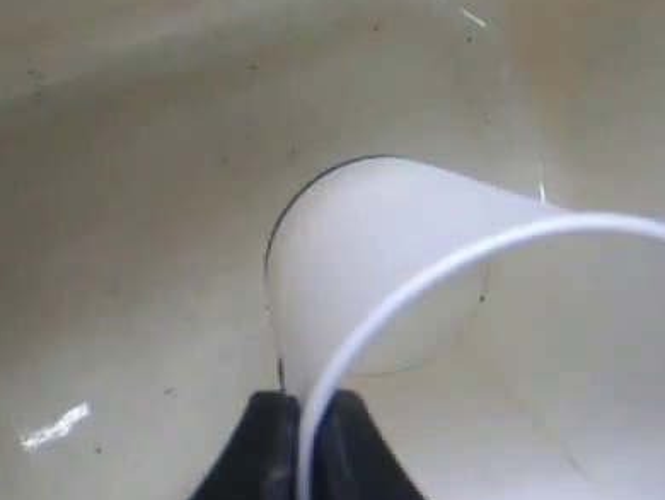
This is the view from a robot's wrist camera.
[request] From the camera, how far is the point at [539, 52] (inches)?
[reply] about 10.6 in
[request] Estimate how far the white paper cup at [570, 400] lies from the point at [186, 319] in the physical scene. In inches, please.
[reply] about 4.3 in
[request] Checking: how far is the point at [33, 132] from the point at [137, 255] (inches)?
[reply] about 1.6 in
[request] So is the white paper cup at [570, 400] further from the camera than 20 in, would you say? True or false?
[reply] false
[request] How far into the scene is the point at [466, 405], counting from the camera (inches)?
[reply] about 7.3 in
